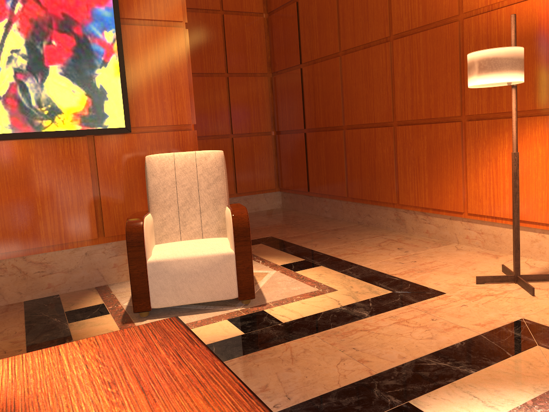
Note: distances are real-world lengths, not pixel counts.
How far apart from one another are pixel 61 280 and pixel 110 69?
1566 millimetres

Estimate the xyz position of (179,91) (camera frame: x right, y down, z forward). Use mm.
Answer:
(-749, -751, 3737)

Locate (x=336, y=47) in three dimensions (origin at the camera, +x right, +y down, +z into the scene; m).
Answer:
(0.69, -1.53, 5.21)

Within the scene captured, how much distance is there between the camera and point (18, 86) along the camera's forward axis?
3.15 metres

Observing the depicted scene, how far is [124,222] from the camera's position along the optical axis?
360cm

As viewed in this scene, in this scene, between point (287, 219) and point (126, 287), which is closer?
point (126, 287)

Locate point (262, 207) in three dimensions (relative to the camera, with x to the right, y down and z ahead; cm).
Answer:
(-16, 29, 668)

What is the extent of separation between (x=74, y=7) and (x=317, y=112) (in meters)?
3.08

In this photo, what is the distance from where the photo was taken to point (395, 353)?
2.19 meters

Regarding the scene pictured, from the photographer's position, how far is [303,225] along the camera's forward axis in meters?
5.39

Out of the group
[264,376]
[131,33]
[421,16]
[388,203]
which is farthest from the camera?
[388,203]

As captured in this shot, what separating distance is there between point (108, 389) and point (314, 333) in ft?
5.32

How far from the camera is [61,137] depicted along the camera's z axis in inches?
133

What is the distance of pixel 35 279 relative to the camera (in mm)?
3362

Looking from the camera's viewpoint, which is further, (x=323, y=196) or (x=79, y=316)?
(x=323, y=196)

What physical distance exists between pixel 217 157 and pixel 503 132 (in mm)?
2136

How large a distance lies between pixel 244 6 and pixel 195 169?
380cm

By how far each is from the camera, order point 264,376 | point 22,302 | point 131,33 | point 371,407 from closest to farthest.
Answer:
point 371,407 → point 264,376 → point 22,302 → point 131,33

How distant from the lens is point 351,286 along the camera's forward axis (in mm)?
3184

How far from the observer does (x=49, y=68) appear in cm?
323

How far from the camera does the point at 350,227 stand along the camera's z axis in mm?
5128

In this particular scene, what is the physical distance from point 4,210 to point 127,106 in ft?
3.59

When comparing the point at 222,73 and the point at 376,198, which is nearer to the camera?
the point at 376,198
